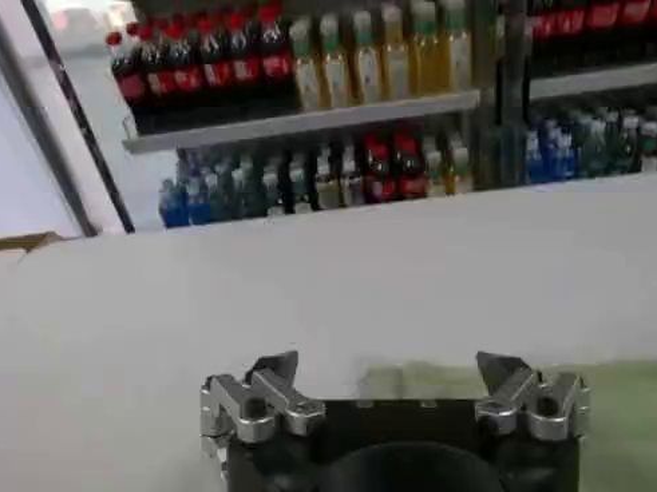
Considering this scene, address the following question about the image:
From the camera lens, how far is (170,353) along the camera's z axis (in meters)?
0.300

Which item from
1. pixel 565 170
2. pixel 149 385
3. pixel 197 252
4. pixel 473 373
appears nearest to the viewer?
pixel 473 373

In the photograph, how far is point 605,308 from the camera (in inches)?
10.40

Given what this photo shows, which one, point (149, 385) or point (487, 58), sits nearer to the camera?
point (149, 385)

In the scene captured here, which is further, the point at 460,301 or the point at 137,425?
the point at 460,301

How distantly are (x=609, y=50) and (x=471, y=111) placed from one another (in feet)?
1.146

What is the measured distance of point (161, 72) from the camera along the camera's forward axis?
107.2 cm

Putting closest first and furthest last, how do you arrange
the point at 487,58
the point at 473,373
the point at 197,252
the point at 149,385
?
the point at 473,373, the point at 149,385, the point at 197,252, the point at 487,58

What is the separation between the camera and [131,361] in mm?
300

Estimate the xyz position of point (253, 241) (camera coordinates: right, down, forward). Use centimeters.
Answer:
(-6.8, -0.4, 41.4)

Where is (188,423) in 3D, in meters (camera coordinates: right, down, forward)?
(-0.077, 0.098, 0.247)

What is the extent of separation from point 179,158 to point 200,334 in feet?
4.193

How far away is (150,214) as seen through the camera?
1.727 meters

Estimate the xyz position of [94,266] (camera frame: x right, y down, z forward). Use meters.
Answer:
(-0.217, 0.019, 0.426)

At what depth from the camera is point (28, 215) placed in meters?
1.969

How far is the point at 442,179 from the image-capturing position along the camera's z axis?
115.6 cm

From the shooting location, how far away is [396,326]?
28.4 cm

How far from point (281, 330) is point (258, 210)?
0.947m

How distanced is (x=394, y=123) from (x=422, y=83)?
208 millimetres

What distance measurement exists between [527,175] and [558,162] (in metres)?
0.086

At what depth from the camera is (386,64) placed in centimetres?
104.2

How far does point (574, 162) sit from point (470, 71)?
38.0cm

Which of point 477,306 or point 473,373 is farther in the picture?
point 477,306
